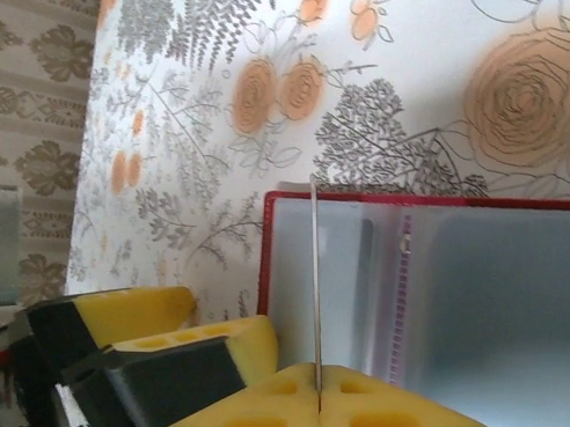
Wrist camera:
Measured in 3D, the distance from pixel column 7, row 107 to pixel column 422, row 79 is 21.4 inches.
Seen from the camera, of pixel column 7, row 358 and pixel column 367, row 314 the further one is pixel column 7, row 358.
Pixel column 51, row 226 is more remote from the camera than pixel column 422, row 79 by 17.1 inches.
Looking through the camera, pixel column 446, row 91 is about 5.6 inches away.
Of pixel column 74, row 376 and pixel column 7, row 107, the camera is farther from pixel column 7, row 107.
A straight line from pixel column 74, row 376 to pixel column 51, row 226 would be 19.9 inches long.
